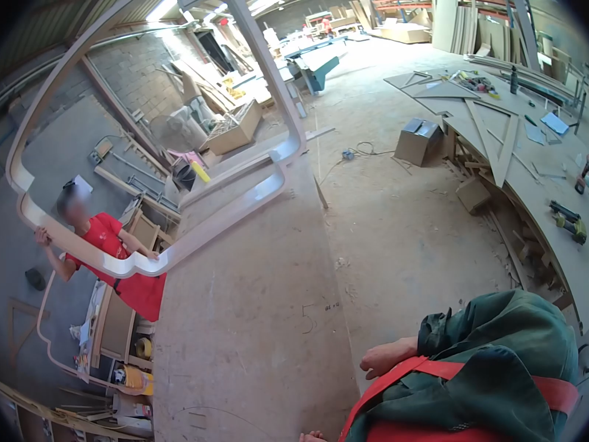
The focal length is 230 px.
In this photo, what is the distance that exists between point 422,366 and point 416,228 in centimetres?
157.7

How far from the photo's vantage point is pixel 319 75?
385.4cm

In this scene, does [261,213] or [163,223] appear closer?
[261,213]

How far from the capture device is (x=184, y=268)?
1178 millimetres

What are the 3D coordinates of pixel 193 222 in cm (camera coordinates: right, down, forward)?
(-67.0, 0.4, 140.4)

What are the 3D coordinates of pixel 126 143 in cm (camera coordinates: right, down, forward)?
(-260.9, -124.0, 265.0)

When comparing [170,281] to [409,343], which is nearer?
[409,343]

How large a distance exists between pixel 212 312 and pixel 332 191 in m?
1.636

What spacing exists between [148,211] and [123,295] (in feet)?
5.624

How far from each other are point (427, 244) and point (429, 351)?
136.1cm

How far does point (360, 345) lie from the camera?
1.282 metres

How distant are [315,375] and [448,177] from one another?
80.84 inches

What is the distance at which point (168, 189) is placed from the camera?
10.437ft

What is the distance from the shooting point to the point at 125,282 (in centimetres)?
118.3

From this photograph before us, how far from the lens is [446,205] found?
160.6 centimetres

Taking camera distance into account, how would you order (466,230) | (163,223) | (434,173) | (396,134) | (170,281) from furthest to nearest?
(163,223) → (396,134) → (434,173) → (466,230) → (170,281)

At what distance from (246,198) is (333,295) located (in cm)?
72.3

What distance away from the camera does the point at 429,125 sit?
2059 millimetres

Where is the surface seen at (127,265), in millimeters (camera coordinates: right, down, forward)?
(-1002, 257, 1070)

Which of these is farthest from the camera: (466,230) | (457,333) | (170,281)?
(466,230)

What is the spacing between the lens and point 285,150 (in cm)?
109.4

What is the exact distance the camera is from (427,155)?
6.415 feet

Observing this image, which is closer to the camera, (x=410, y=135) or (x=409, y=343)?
(x=409, y=343)
